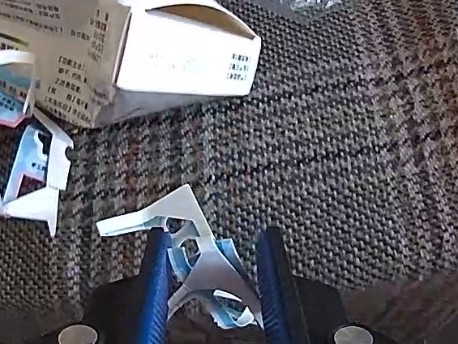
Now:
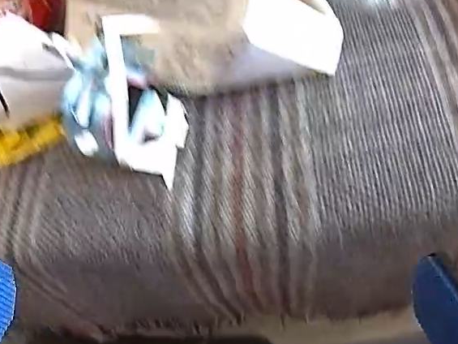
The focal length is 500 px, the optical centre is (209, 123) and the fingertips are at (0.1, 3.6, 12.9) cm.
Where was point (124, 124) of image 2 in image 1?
out of view
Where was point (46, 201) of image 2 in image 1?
out of view
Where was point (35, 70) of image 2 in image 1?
out of view
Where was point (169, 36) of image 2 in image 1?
[51, 56]
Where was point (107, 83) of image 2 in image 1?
out of view
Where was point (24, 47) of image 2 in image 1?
out of view
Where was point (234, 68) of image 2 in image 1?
[117, 105]
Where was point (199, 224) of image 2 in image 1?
[84, 286]
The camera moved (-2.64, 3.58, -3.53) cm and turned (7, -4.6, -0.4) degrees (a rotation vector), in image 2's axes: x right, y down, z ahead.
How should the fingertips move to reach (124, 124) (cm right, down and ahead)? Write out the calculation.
Same point in image 1: out of view, so can't triangulate
Depth by eye ≈ 19.4 cm
Right of the camera = (x - centre x) × depth / focal length = (124 - 209) × 19.4 / 500 = -3.3 cm
Down from the camera = (y - centre y) × depth / focal length = (124 - 123) × 19.4 / 500 = 0.0 cm
Offset = (right, down, depth) - fingertips = (-3.3, 0.0, 19.4) - (0.1, 3.6, 12.9) = (-3.4, -3.6, 6.5) cm
Is that point where the fingertips would close? no
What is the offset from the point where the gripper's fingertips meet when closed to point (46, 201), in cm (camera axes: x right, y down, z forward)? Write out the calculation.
Same point in image 1: out of view, so can't triangulate
Depth by eye ≈ 21.7 cm
Right of the camera ≈ -7.4 cm
Down from the camera ≈ 3.6 cm
Offset = (right, down, depth) - fingertips = (-7.4, 3.6, 21.7) - (0.1, 3.6, 12.9) = (-7.5, 0.0, 8.8) cm
Is that point where the fingertips would close? no
